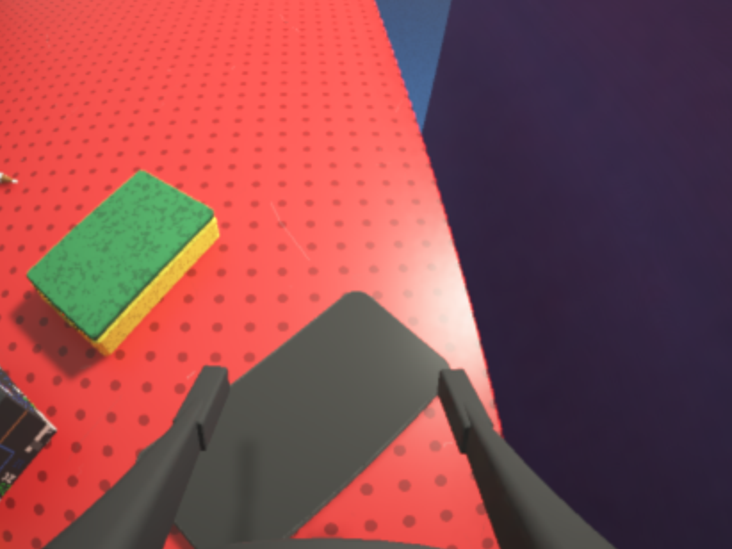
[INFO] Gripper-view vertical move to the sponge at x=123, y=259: up
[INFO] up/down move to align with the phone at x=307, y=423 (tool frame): 4 centimeters down
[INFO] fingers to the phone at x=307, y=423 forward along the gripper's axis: 4 centimeters
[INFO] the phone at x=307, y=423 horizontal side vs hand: left
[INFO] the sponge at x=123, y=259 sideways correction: 12 centimeters left
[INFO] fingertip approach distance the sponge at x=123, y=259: 8 centimeters
